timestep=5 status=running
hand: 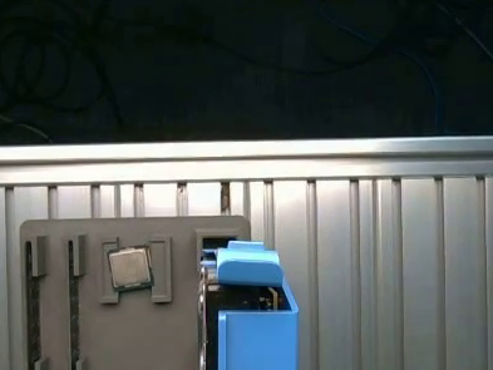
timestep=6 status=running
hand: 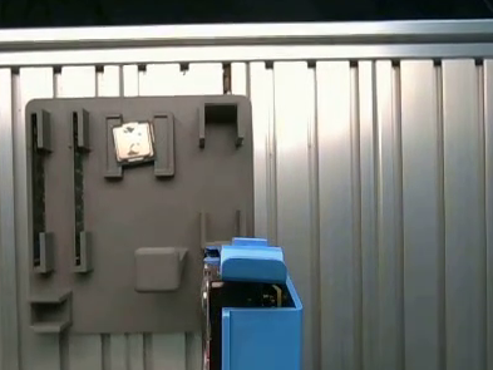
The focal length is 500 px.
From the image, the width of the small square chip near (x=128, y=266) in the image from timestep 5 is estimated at 3.5 centimeters.
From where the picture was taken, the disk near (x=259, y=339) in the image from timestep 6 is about 11.8 centimeters away.
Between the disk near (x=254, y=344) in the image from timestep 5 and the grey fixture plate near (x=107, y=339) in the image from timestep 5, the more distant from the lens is the grey fixture plate.
